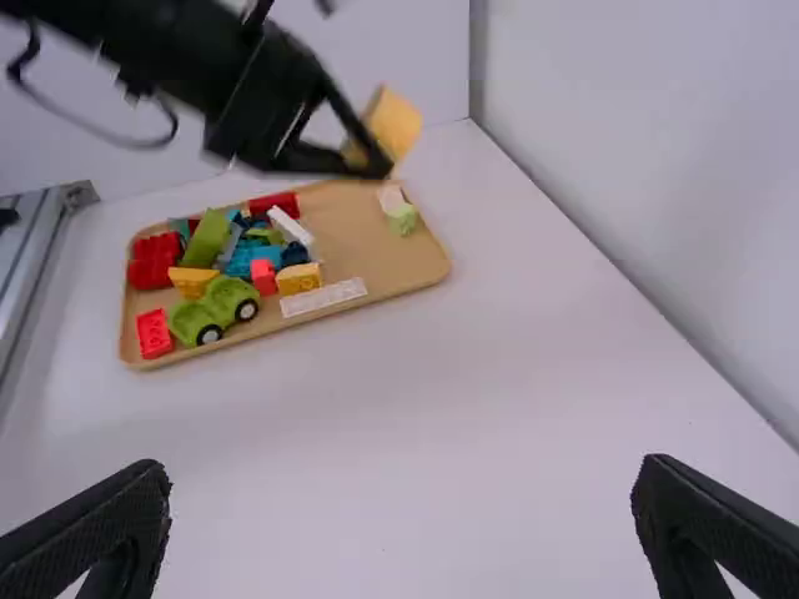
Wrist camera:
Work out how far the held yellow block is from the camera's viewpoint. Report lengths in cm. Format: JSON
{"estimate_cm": 29.3}
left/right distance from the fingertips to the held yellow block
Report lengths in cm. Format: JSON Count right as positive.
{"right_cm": -0.5}
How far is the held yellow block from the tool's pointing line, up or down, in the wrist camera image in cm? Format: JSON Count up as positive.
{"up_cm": 4.4}
